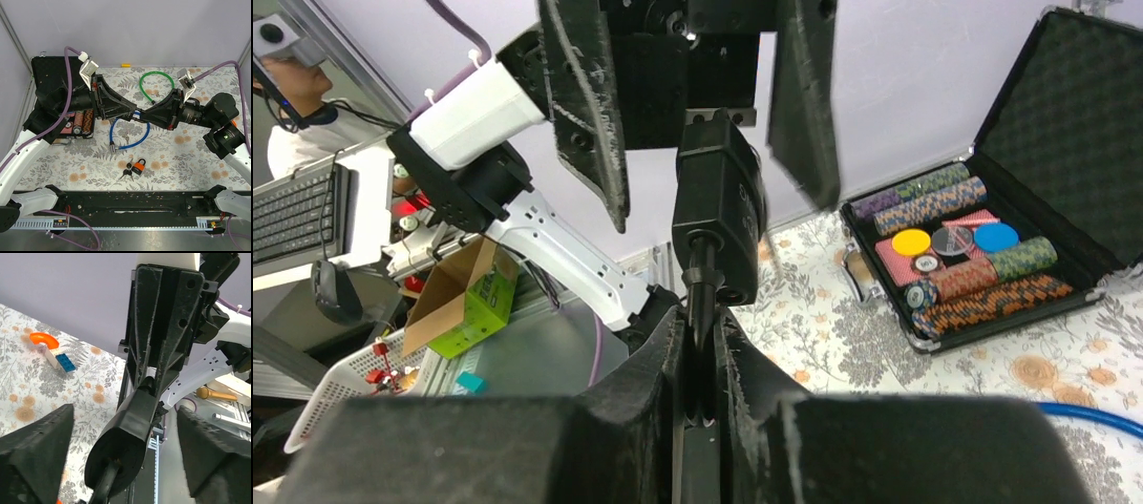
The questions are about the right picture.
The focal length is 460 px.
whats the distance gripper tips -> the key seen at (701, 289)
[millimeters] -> 15
